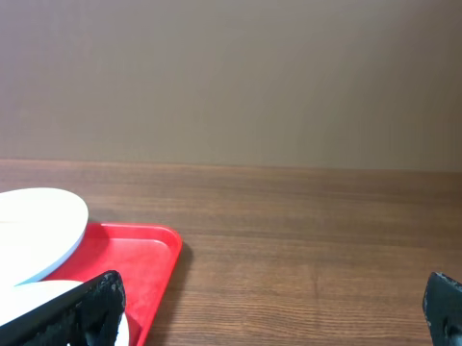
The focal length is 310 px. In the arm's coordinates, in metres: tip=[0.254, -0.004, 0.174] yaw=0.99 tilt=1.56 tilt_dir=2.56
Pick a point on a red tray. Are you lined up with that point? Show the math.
Red tray: at (135, 249)
Where the gripper would land if lowered vertically: below the image
Gap right in the image ≈ -0.165 m
Gap up in the image ≈ 0.233 m
Image right, in the arm's axes = (cos(yaw), sin(yaw)) = (cos(0.99), sin(0.99)) = (0.549, 0.836)
Image up, in the arm's axes = (-sin(yaw), cos(yaw)) = (-0.836, 0.549)
Move = gap right * image right + gap up * image up = -0.165 * (0.549, 0.836) + 0.233 * (-0.836, 0.549) = (-0.285, -0.010) m
Target = tip + move = (0.254, -0.004) + (-0.285, -0.010) = (-0.031, -0.014) m
Distance to move = sqrt((-0.285)^2 + (-0.010)^2) = 0.285 m
Lined up (within 0.02 m)? 0.285 >= 0.02, so no
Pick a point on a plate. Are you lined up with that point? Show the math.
Plate: at (14, 301)
Where the gripper would land if lowered vertically: below the image
Gap right in the image ≈ -0.232 m
Gap up in the image ≈ 0.133 m
Image right, in the arm's axes = (cos(yaw), sin(yaw)) = (cos(0.99), sin(0.99)) = (0.549, 0.836)
Image up, in the arm's axes = (-sin(yaw), cos(yaw)) = (-0.836, 0.549)
Move = gap right * image right + gap up * image up = -0.232 * (0.549, 0.836) + 0.133 * (-0.836, 0.549) = (-0.239, -0.121) m
Target = tip + move = (0.254, -0.004) + (-0.239, -0.121) = (0.015, -0.125) m
Distance to move = sqrt((-0.239)^2 + (-0.121)^2) = 0.268 m
Lined up (within 0.02 m)? 0.268 >= 0.02, so no
